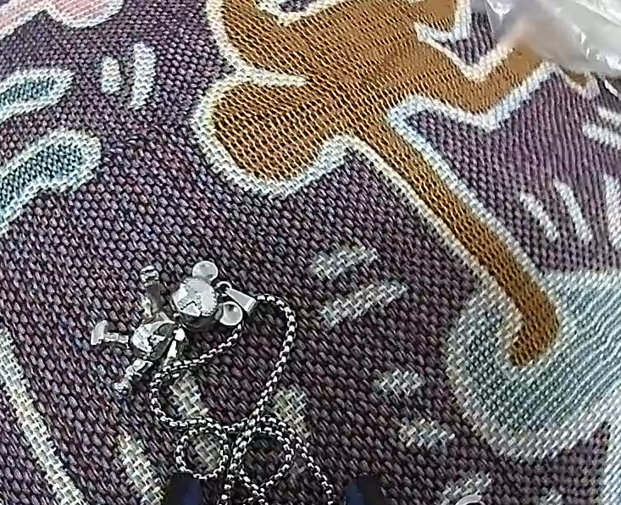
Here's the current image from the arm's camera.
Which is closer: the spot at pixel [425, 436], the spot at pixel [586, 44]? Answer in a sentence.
Pretty sure it's the spot at pixel [425, 436].
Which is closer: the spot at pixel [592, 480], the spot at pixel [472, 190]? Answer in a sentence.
Pretty sure it's the spot at pixel [592, 480].
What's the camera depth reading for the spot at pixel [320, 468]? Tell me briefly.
122 millimetres, roughly.
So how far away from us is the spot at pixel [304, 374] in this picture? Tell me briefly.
133 millimetres.
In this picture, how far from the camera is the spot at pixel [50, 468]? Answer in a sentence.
That's 113 millimetres.
